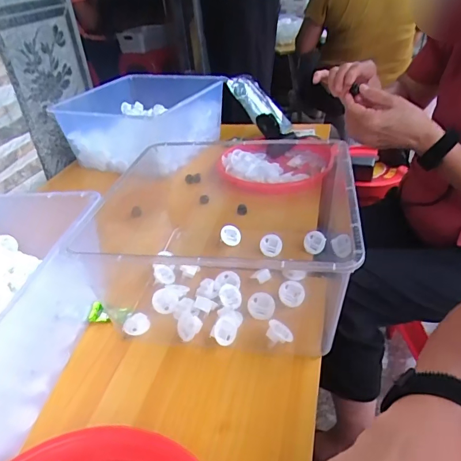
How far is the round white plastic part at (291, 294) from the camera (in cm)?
51.9
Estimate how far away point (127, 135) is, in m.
0.81
